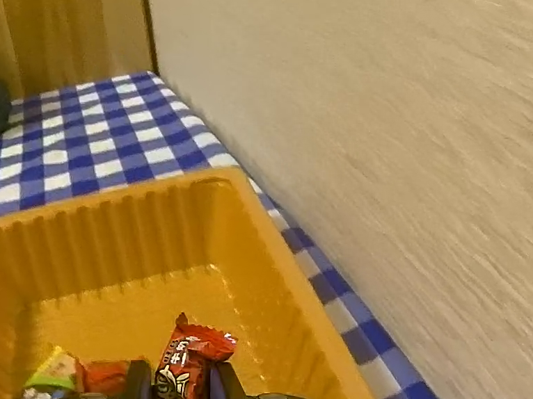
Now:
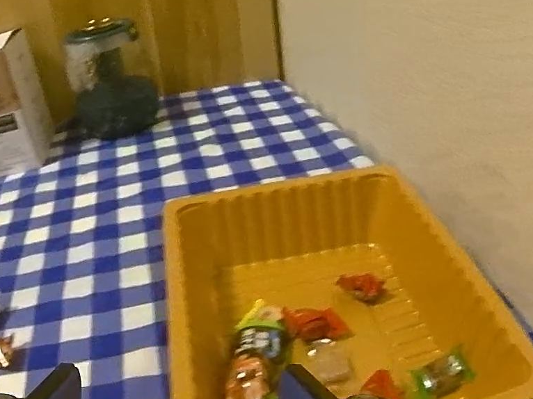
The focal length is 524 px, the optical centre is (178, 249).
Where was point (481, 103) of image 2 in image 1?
[341, 76]
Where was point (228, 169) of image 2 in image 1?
[68, 179]
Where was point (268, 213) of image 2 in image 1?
[77, 235]
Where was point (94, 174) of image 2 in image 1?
out of view
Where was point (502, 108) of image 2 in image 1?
[366, 81]
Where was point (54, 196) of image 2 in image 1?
out of view
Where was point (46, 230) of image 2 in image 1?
out of view
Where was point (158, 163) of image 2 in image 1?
out of view
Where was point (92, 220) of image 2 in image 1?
out of view
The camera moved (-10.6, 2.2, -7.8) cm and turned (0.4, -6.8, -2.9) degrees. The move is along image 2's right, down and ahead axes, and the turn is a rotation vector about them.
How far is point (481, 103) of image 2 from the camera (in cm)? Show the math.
Same point in image 1: (341, 76)
Lens distortion: too large to triangulate
Estimated depth: about 35.5 cm
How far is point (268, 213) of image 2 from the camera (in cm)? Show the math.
Same point in image 1: (77, 235)
Lens distortion: small
With the camera's turn undone = (77, 235) rotated by (-0.4, 6.8, 2.9) degrees = (141, 235)
Parallax in x = 141 - 268 = -127 px
Pixels from centre = 141 - 178 = -37 px
Depth = (focal length * move right - pixels from centre * move ahead) / parallax = (524 * (-10.6) - (-37) * (-7.8)) / (-127) = (-5554.4 - 288.6) / (-127) = -5843 / (-127) = 46.0 cm
